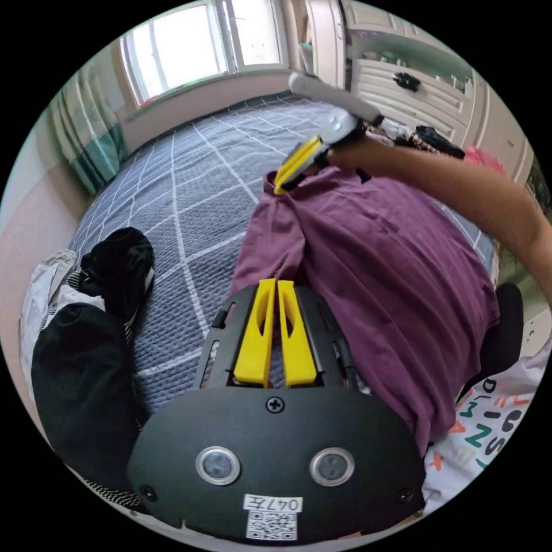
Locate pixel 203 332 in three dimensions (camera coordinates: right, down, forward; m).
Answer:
(-0.111, 0.078, 0.219)

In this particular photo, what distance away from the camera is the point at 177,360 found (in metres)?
0.202

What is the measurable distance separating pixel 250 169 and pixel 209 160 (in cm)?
21.7

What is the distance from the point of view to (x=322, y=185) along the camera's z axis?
343 mm

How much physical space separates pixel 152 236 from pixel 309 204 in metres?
0.375

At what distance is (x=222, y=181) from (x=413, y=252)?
0.491 metres

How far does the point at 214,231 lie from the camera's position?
304 millimetres

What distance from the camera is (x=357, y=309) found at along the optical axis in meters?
0.223

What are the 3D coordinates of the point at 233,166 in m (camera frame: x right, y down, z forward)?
(-0.138, -0.352, 0.417)

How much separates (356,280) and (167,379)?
336 mm

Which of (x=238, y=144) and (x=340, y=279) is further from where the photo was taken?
(x=238, y=144)

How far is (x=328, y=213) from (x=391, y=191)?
0.788ft

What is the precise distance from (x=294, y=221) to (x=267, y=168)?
246mm

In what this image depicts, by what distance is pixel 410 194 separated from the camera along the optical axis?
1.070 ft

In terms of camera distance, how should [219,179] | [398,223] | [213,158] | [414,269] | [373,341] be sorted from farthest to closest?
[213,158] > [219,179] > [398,223] > [414,269] > [373,341]

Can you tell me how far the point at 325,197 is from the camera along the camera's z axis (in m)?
0.327

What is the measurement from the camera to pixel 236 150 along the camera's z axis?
47.5 cm

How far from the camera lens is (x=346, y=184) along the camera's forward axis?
0.348 metres

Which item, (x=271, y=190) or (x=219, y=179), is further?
(x=219, y=179)

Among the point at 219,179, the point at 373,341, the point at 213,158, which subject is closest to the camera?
the point at 373,341

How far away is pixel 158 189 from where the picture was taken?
41.6cm

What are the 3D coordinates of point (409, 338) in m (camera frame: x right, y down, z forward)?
(0.208, 0.091, 0.194)

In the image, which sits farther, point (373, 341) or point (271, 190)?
point (271, 190)
